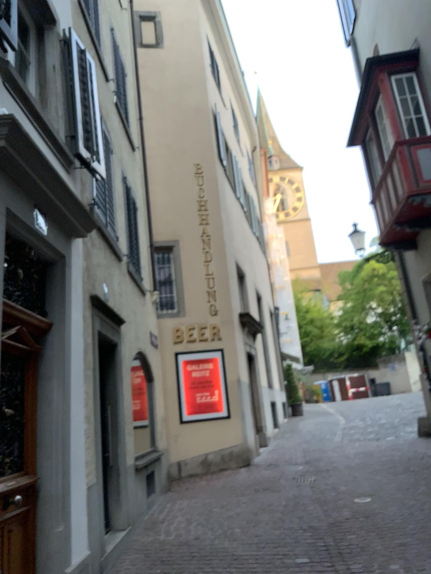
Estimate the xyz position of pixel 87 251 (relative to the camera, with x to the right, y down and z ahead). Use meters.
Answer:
(-1.17, -0.31, 4.38)

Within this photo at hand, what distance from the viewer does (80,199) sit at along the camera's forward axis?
13.3 feet

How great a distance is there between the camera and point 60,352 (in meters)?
3.56

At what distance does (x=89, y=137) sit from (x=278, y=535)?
13.9 ft

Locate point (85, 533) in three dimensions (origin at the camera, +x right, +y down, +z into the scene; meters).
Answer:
(-0.99, 1.89, 3.67)

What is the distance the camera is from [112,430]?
483cm

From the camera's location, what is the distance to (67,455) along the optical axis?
3.47 meters

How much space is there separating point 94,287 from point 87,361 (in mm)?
825

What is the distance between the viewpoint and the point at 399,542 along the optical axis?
169 inches

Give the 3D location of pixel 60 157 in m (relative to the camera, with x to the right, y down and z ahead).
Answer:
(-1.23, -1.01, 3.80)

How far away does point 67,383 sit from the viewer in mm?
3559

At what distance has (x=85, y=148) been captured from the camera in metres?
4.33

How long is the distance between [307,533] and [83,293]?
3.18 m

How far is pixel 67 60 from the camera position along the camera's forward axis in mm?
4406

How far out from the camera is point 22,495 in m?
2.95
